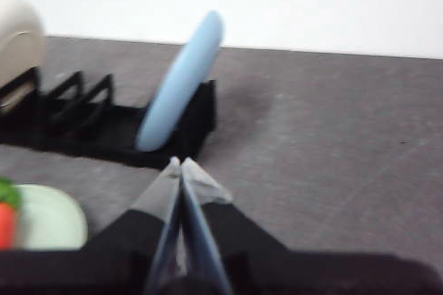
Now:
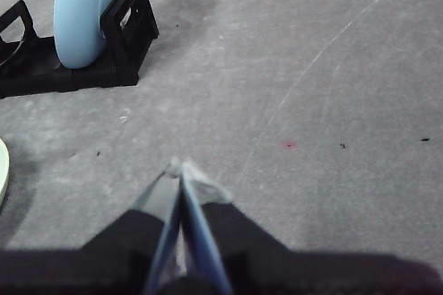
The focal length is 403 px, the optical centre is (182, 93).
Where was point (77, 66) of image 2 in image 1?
[149, 150]
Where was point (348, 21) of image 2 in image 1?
[385, 166]
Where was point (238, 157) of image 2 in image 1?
hidden
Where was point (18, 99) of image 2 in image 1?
[90, 161]
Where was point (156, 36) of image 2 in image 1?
[213, 129]
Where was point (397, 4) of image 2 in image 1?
[431, 160]
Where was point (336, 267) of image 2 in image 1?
on the gripper
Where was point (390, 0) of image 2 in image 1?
[425, 154]
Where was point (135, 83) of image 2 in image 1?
hidden
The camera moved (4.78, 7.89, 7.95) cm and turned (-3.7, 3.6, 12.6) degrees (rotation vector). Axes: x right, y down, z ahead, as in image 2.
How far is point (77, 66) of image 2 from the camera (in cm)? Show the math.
Match in image 1: (149, 150)
Lens distortion: small
With the camera's turn undone = (149, 150) rotated by (3.7, -3.6, -12.6) degrees = (134, 133)
Parallax in y = 133 − 66 = 67 px
Pixels from centre = 133 − 93 = 40 px
Depth = (focal length × move down − pixels from centre × move ahead) / parallax = (403 × 7.89 − 40 × 7.95) / 67 = (3179.67 − 318) / 67 = 2861.67 / 67 = 42.7 cm
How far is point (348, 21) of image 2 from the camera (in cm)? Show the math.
Match in image 1: (385, 166)
Lens distortion: small
With the camera's turn undone = (385, 166) rotated by (3.7, -3.6, -12.6) degrees = (361, 96)
Parallax in y = 96 − 21 = 75 px
Pixels from centre = 96 − 93 = 3 px
Depth = (focal length × move down − pixels from centre × move ahead) / parallax = (403 × 7.89 − 3 × 7.95) / 75 = (3179.67 − 23.85) / 75 = 3155.82 / 75 = 42.1 cm
